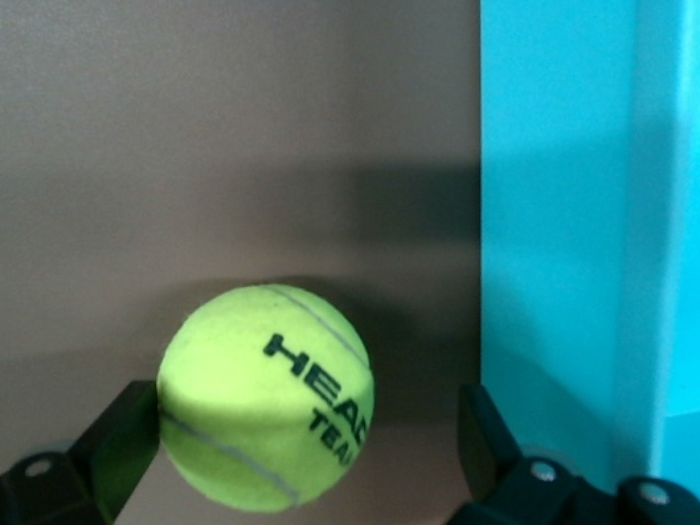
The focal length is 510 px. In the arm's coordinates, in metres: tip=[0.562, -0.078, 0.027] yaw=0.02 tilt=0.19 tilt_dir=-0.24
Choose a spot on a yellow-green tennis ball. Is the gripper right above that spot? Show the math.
Yellow-green tennis ball: pixel (266, 400)
Where the gripper would land: (312, 395)
Offset right in the image ≈ -0.015 m
Offset up in the image ≈ 0.015 m
Image right, in the arm's axes = (cos(yaw), sin(yaw)) = (cos(0.02), sin(0.02)) = (1.000, 0.020)
Image up, in the arm's axes = (-sin(yaw), cos(yaw)) = (-0.020, 1.000)
Move = offset right · image right + offset up · image up = -0.015 · (1.000, 0.020) + 0.015 · (-0.020, 1.000) = (-0.015, 0.015) m
Target = tip + move = (0.562, -0.078) + (-0.015, 0.015) = (0.547, -0.063) m
Length of the move = √((-0.015)² + 0.015²) = 0.021 m
Lined up (within 0.02 m)? 0.021 ≥ 0.02, so no
